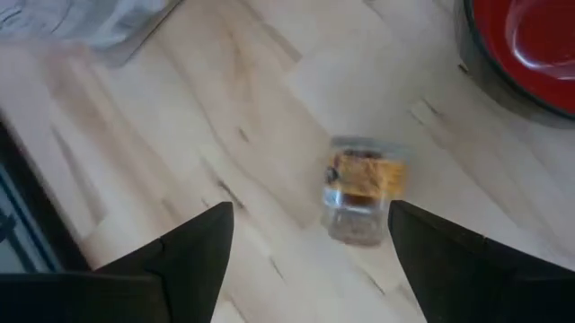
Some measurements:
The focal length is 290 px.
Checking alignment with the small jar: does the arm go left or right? right
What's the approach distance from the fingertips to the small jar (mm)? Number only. 41
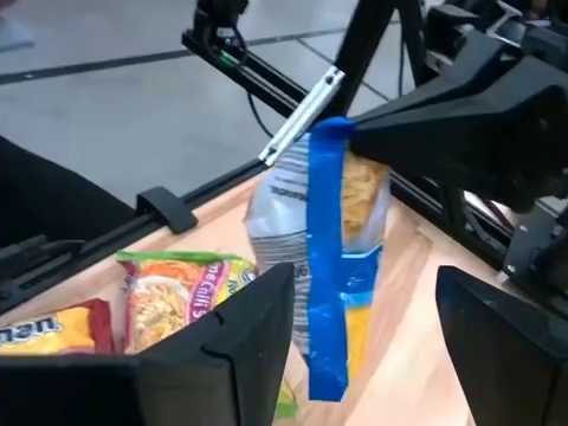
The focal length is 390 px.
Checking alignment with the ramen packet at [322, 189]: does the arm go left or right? left
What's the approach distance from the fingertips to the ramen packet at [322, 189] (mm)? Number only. 49
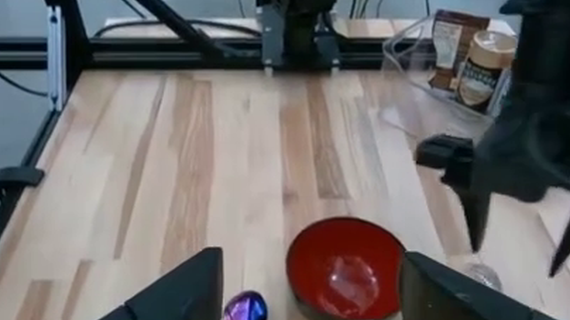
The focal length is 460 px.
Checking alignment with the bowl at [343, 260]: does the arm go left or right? right
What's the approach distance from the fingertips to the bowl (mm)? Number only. 304
